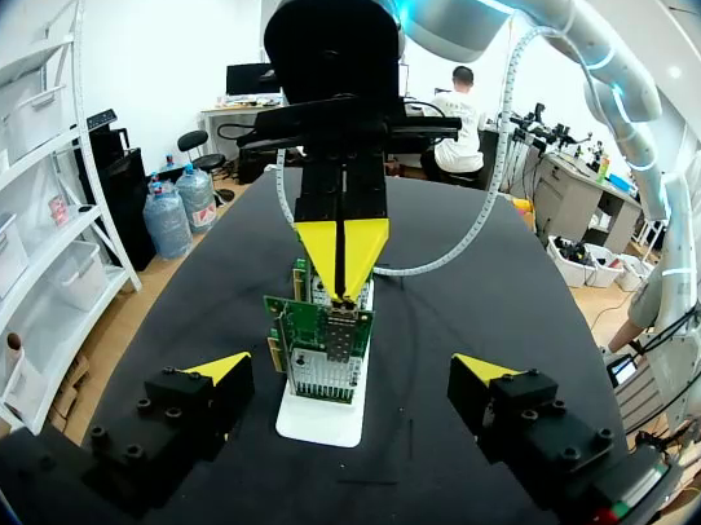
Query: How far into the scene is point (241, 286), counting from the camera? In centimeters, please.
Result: That's 36.2cm.
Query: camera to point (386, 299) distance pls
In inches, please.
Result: About 14.3in.
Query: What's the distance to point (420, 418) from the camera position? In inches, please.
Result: Approximately 9.3in.
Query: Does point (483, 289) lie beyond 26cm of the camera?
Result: yes
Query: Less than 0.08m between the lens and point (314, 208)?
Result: no
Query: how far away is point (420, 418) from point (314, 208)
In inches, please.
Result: roughly 9.0in
